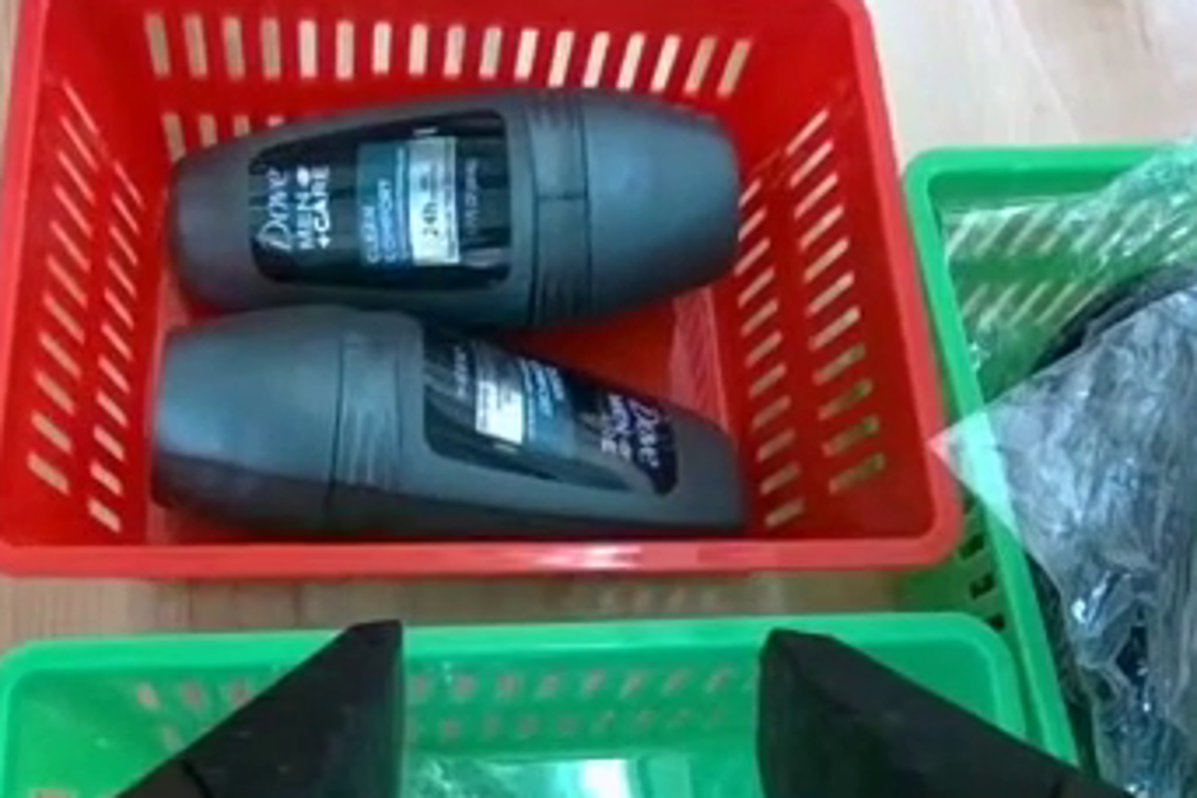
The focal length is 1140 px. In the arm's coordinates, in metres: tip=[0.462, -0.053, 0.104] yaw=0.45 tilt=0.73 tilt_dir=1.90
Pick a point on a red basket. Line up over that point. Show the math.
Red basket: at (187, 47)
Going straight down, the gripper lands at: (469, 780)
Error right in the picture ≈ -0.059 m
Error up in the picture ≈ 0.129 m
Picture right, in the arm's axes = (cos(yaw), sin(yaw)) = (cos(0.45), sin(0.45)) = (0.900, 0.435)
Picture up, in the arm's axes = (-sin(yaw), cos(yaw)) = (-0.435, 0.900)
Move = error right × picture right + error up × picture up = -0.059 × (0.900, 0.435) + 0.129 × (-0.435, 0.900) = (-0.109, 0.090) m
New position = tip + move = (0.462, -0.053) + (-0.109, 0.090) = (0.353, 0.037) m
Distance to move = √((-0.109)² + 0.090²) = 0.141 m
Already lined up (within 0.02 m)? 0.141 ≥ 0.02, so no
